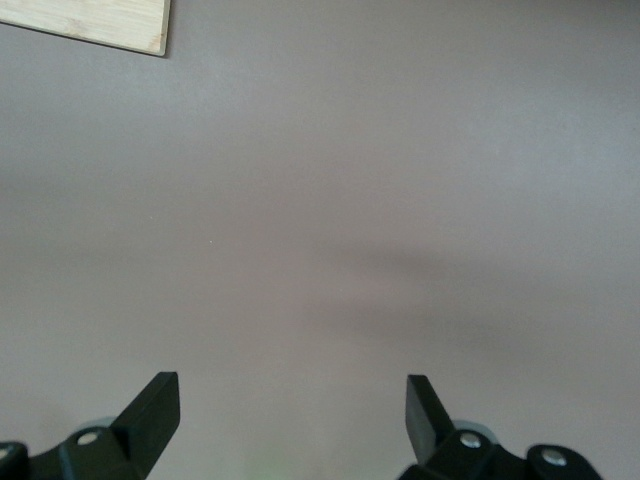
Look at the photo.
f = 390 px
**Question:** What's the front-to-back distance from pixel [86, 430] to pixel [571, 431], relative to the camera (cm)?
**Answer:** 49.8 centimetres

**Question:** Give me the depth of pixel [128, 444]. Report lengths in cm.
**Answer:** 11.3 centimetres

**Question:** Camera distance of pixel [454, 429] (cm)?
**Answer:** 11.4 centimetres

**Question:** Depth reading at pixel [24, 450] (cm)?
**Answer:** 10.7 centimetres

